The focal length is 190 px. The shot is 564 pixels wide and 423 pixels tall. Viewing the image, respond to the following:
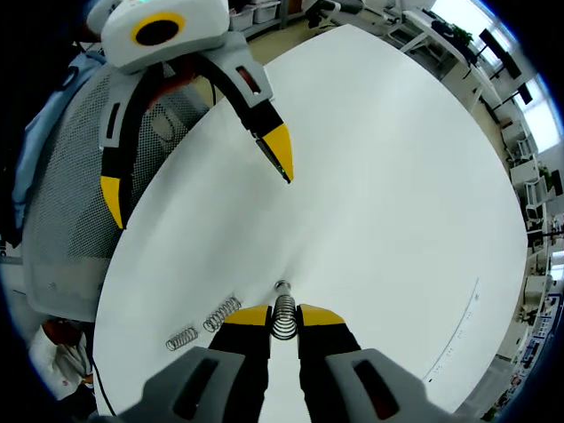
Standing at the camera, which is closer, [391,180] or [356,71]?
[391,180]

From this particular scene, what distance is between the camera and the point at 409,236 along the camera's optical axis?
0.694ft

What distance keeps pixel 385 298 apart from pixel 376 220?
0.10 m

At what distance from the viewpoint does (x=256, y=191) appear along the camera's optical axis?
212 mm

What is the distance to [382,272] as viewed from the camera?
0.20 meters

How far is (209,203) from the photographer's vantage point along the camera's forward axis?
0.681 feet

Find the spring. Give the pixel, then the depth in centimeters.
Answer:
(283, 316), 10.0 centimeters

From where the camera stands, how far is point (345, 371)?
4.3 centimetres

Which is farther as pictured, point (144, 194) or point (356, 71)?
point (356, 71)

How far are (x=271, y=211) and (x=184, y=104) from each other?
202 millimetres

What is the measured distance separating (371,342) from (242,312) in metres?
0.21

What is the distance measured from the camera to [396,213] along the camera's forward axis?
216mm

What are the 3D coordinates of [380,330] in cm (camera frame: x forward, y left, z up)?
(18.8, -13.2, -15.7)

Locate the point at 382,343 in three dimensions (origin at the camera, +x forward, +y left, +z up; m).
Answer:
(0.185, -0.139, -0.181)

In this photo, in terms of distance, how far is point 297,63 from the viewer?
25.5 cm

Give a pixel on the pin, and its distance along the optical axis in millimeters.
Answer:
[282,286], 187 millimeters

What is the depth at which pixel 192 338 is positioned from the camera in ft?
0.57

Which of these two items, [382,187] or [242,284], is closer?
[242,284]

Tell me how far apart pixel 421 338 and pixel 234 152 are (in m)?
0.39
